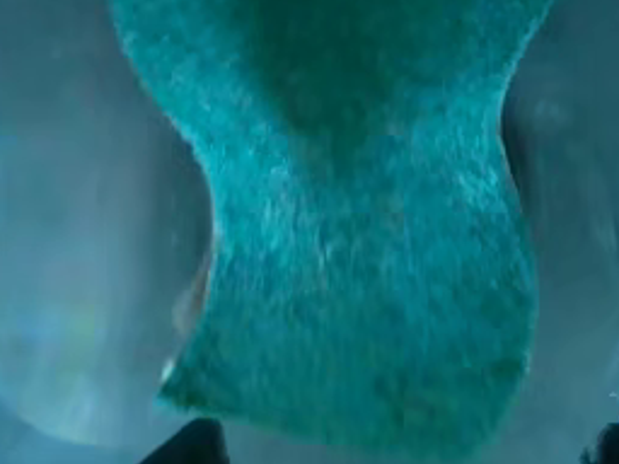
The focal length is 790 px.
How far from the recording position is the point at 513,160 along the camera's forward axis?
154 mm

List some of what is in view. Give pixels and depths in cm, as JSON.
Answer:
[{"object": "green sponge", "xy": [344, 112], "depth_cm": 12.2}]

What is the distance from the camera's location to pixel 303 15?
0.114m

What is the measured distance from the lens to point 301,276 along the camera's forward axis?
14.0 centimetres

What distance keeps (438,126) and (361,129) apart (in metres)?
0.012

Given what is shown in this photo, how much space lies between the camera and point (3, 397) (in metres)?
0.210

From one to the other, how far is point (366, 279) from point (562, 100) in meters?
0.052

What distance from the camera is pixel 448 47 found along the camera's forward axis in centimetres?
11.4

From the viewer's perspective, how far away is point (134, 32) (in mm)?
121

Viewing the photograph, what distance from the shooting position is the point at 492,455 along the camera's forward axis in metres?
0.200

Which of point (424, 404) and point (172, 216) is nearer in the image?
point (424, 404)

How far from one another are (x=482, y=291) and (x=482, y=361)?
0.049 feet

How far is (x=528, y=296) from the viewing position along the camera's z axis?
0.142m

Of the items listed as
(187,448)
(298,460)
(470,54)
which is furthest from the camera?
(298,460)

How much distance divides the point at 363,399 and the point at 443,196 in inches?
1.74

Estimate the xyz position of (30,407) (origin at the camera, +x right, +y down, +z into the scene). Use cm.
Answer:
(-6.9, 4.4, 21.1)

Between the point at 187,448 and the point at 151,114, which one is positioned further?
the point at 151,114

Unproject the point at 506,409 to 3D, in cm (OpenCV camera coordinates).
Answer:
(3.8, 3.5, 15.1)
